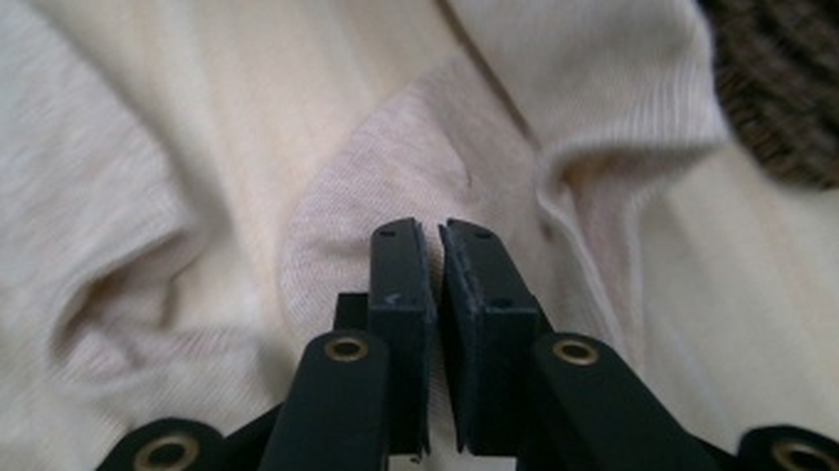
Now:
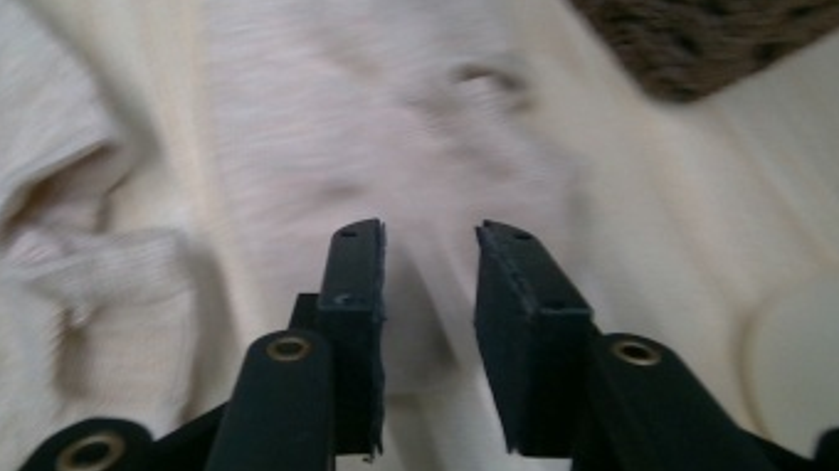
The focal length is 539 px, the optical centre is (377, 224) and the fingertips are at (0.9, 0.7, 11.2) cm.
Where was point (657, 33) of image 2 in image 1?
[799, 116]
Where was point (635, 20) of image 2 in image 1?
[770, 98]
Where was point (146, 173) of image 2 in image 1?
[215, 255]
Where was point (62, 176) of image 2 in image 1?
[129, 266]
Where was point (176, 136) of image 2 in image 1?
[248, 212]
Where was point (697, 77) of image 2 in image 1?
out of view
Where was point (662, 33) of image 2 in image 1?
[805, 116]
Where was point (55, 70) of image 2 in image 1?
[125, 143]
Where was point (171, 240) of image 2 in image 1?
[247, 347]
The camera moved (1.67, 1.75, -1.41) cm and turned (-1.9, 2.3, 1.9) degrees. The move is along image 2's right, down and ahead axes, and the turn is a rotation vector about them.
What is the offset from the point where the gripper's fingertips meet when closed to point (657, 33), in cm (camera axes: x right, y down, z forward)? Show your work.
Match in image 1: (799, 116)
Lens distortion: small
Without the rotation = (799, 116) rotated by (1.9, -2.3, -1.9) degrees = (764, 87)
Shift in x = 764 - 657 = 107 px
Pixels from centre = 764 - 377 = 387 px
Depth = (focal length * move right - pixels from centre * move ahead) / shift = (539 * 1.67 - 387 * (-1.41)) / 107 = (900.13 - (-545.67)) / 107 = 1445.8 / 107 = 13.5 cm
Right of the camera = (x - centre x) * depth / focal length = (657 - 377) * 13.5 / 539 = 7.0 cm
Down from the camera = (y - centre y) * depth / focal length = (33 - 224) * 13.5 / 539 = -4.8 cm
From the fingertips = (right, down, depth) - fingertips = (7.0, -4.8, 13.5) - (0.9, 0.7, 11.2) = (6.1, -5.5, 2.3) cm
Between the fingers? no
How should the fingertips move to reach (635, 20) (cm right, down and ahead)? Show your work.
Match in image 1: (770, 98)
Lens distortion: small
Without the rotation = (770, 98) rotated by (1.9, -2.3, -1.9) degrees = (736, 70)
Shift in x = 736 - 635 = 101 px
Pixels from centre = 736 - 377 = 359 px
Depth = (focal length * move right - pixels from centre * move ahead) / shift = (539 * 1.67 - 359 * (-1.41)) / 101 = (900.13 - (-506.19)) / 101 = 1406.32 / 101 = 13.9 cm
Right of the camera = (x - centre x) * depth / focal length = (635 - 377) * 13.9 / 539 = 6.7 cm
Down from the camera = (y - centre y) * depth / focal length = (20 - 224) * 13.9 / 539 = -5.3 cm
From the fingertips = (right, down, depth) - fingertips = (6.7, -5.3, 13.9) - (0.9, 0.7, 11.2) = (5.8, -6.0, 2.7) cm
Between the fingers? no
